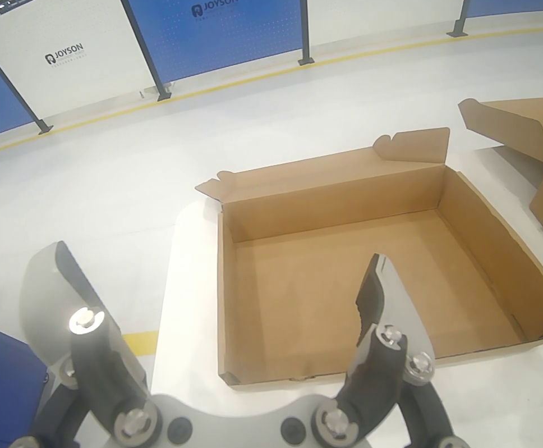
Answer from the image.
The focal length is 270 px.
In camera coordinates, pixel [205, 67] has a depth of 2.83 m.
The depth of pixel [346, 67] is 2.69 m.
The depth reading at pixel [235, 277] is 0.36 m.
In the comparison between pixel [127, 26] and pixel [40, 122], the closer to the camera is pixel [127, 26].
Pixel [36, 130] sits 3.01 m from the camera.
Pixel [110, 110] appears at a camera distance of 2.96 m.
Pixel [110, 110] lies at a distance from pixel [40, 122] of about 0.92 m.
